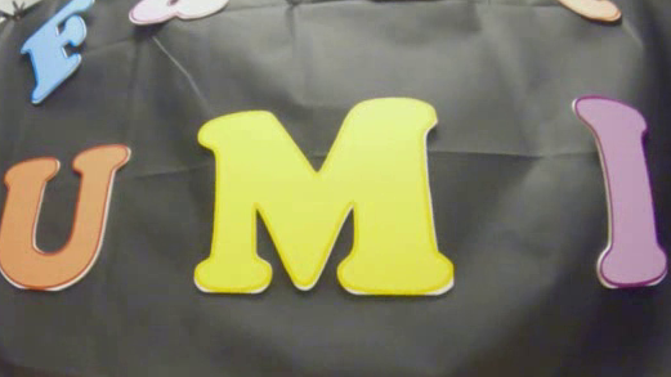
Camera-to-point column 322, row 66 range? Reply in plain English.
I'd say 0.683 metres.

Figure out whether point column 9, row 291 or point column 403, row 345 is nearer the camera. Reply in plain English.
Point column 403, row 345, by the look of it.

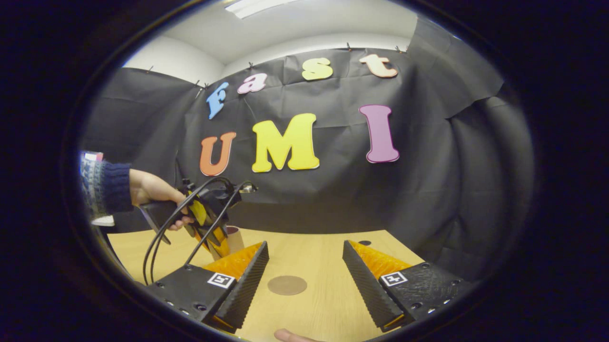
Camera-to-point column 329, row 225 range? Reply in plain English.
I'd say 0.657 metres.

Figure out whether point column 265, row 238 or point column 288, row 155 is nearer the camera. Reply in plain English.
Point column 265, row 238, by the look of it.

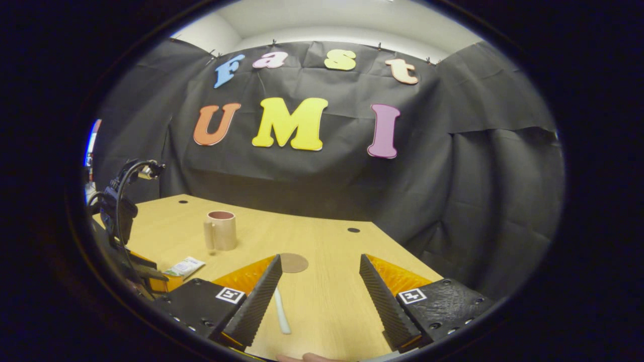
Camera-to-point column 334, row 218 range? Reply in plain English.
I'd say 0.762 metres.

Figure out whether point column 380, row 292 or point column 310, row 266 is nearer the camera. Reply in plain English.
Point column 380, row 292, by the look of it.

